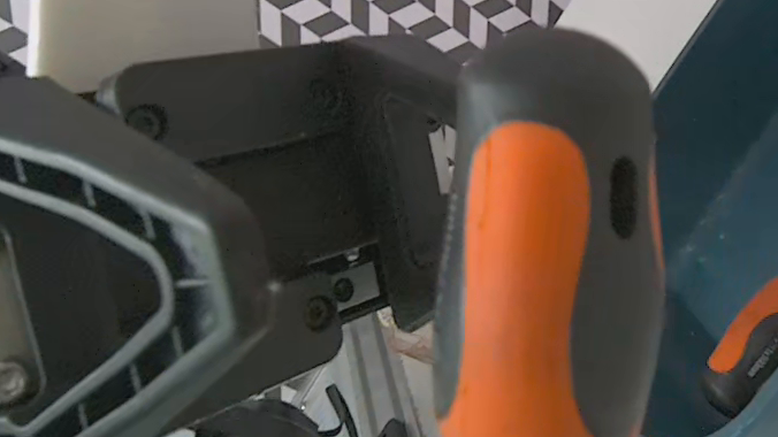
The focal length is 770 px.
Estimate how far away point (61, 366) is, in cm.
12.7
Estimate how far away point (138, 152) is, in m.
0.11
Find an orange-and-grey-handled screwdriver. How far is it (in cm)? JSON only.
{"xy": [555, 262], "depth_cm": 6.8}
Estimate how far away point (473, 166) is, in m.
0.07
